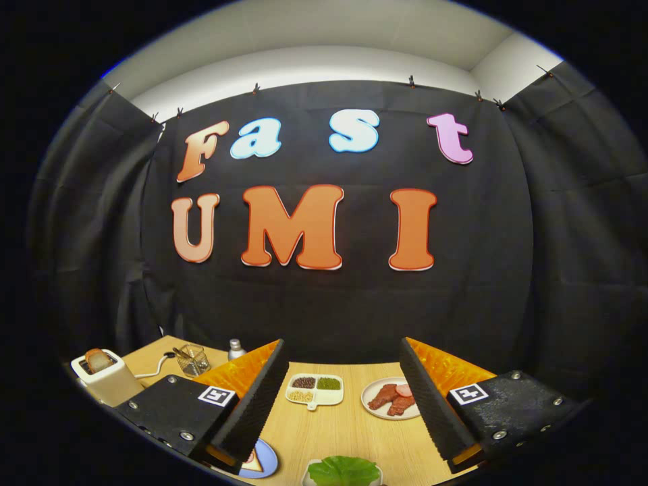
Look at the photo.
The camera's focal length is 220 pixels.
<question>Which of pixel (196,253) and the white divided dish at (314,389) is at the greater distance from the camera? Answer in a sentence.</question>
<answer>Out of pixel (196,253) and the white divided dish at (314,389), the one further from the camera is pixel (196,253).</answer>
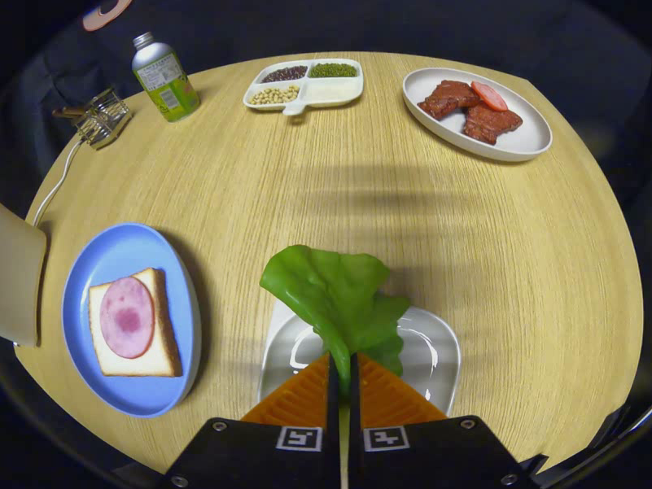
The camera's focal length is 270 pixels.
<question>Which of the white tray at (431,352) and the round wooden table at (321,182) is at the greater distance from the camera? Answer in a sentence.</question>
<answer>Out of the white tray at (431,352) and the round wooden table at (321,182), the one further from the camera is the round wooden table.</answer>
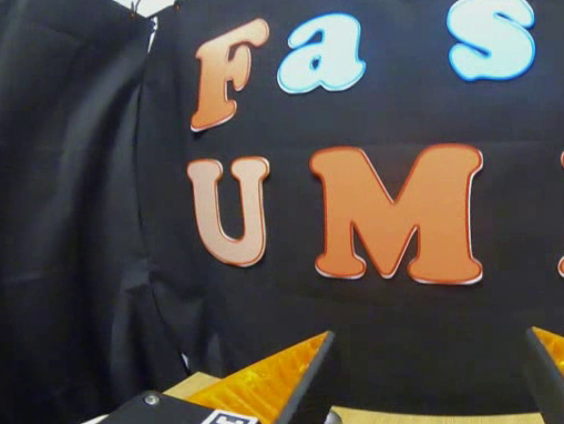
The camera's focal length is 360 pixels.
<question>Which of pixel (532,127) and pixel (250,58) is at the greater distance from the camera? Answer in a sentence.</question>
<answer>Out of pixel (532,127) and pixel (250,58), the one further from the camera is pixel (250,58).</answer>
